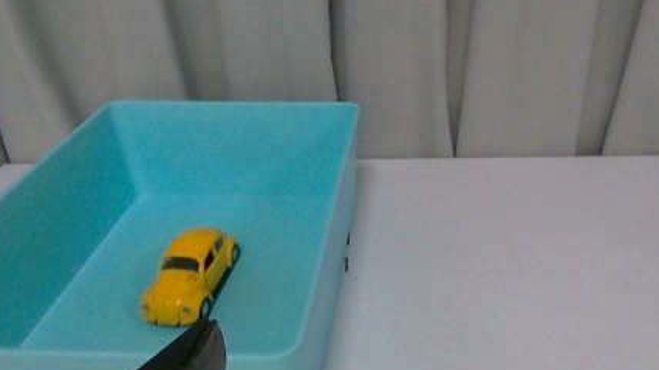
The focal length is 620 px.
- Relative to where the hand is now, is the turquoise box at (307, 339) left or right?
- I'd say left.
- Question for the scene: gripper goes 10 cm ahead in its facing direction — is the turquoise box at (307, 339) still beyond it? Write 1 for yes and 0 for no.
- 1
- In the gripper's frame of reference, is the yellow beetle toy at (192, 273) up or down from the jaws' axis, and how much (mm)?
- It's 205 mm down.
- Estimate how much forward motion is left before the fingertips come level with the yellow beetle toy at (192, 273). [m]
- About 0.280 m along the axis.
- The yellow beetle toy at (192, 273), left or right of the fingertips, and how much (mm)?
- Estimate: 163 mm left.
